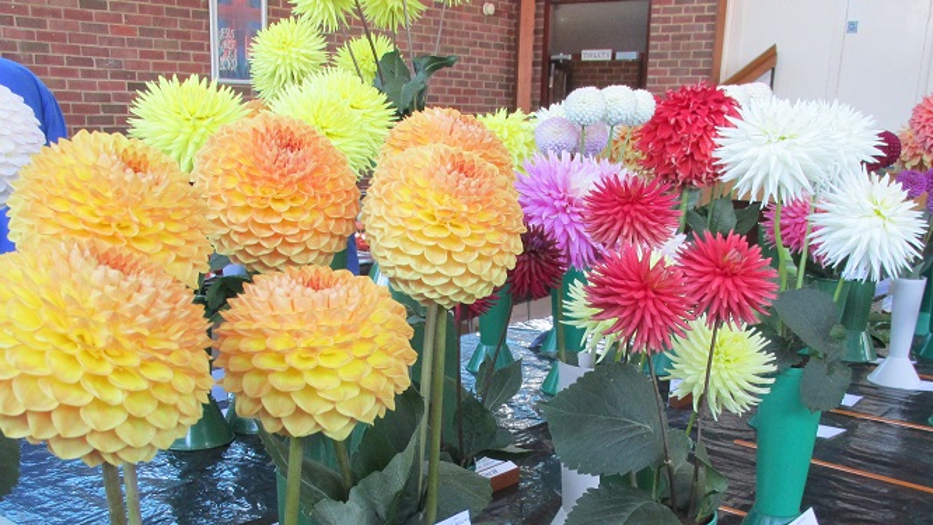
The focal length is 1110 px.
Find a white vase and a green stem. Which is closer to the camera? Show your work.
White vase: at (901, 336), depth: about 232.9 cm
Green stem: at (426, 382), depth: about 109.6 cm
Comparison: 109.6 < 232.9
Closer to the camera: green stem
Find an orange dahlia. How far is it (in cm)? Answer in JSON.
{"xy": [114, 200], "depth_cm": 92.9}
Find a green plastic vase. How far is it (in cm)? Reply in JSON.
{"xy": [493, 333], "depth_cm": 227.3}
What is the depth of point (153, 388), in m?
0.833
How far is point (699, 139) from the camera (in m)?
1.544
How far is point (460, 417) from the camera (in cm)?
133.7
